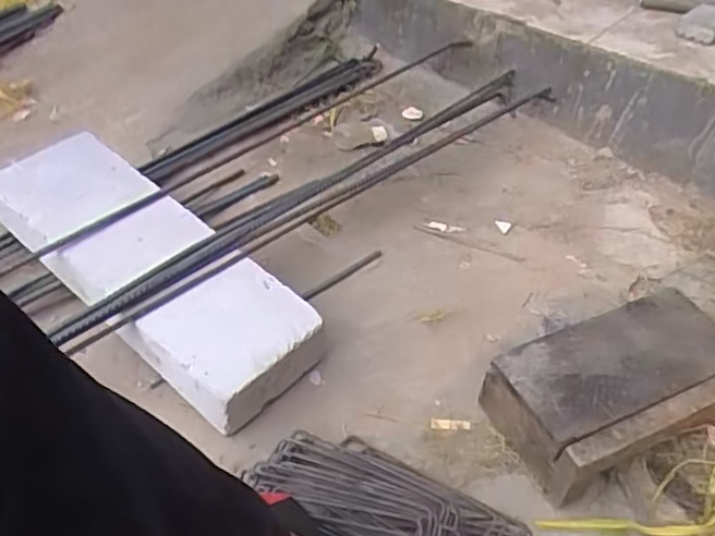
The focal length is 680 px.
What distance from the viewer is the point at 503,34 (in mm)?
1610

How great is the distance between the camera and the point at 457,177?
4.935ft

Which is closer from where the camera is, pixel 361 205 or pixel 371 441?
pixel 371 441

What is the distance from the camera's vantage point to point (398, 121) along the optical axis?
67.42 inches

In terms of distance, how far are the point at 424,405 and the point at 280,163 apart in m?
0.752

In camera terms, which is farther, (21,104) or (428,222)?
(21,104)

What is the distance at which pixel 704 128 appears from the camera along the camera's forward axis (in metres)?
1.318

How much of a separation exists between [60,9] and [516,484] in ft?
6.329

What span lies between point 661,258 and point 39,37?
5.900ft

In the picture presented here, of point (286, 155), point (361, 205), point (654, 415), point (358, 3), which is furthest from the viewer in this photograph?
point (358, 3)

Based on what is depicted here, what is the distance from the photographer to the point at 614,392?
35.93 inches

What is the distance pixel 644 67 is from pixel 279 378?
0.952 metres

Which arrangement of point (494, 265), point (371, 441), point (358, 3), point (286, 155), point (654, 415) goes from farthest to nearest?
point (358, 3), point (286, 155), point (494, 265), point (371, 441), point (654, 415)

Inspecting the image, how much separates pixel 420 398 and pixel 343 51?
1322mm

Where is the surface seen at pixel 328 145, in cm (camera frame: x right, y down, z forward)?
(-6.7, -28.6, 157.6)

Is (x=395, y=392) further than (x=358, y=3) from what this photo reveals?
No

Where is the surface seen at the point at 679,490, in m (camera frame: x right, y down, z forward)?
(0.441, 0.305, 0.929)

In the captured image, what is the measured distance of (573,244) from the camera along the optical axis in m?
1.286

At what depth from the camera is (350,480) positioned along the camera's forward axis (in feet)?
2.861

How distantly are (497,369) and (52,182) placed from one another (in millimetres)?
885

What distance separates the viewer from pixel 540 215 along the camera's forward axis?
1.366m

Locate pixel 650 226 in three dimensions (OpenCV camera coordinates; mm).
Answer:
(574, -82, 1331)

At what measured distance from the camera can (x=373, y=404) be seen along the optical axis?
1035 millimetres
